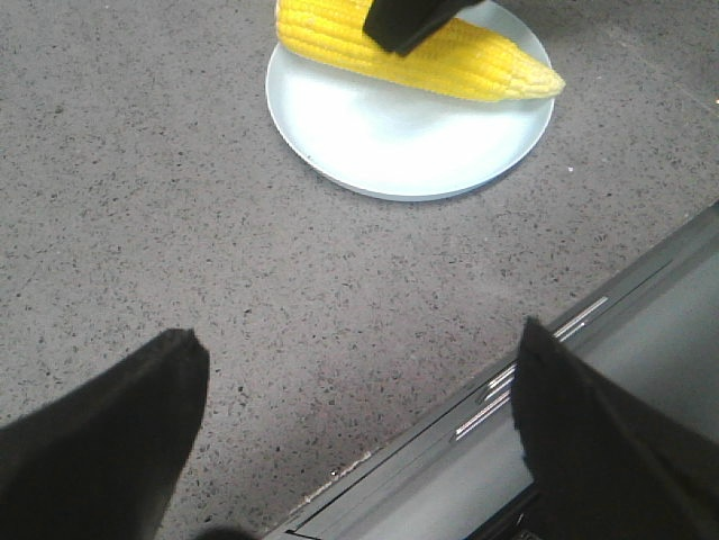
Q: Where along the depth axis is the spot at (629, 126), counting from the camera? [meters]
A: Roughly 0.357 m
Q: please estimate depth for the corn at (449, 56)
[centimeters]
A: Roughly 32.8 cm
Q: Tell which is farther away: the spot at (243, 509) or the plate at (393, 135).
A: The plate at (393, 135)
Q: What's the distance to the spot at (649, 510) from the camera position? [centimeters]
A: Roughly 7.4 cm
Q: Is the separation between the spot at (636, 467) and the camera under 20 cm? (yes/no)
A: Yes
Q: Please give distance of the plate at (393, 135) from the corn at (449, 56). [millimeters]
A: Roughly 57 mm
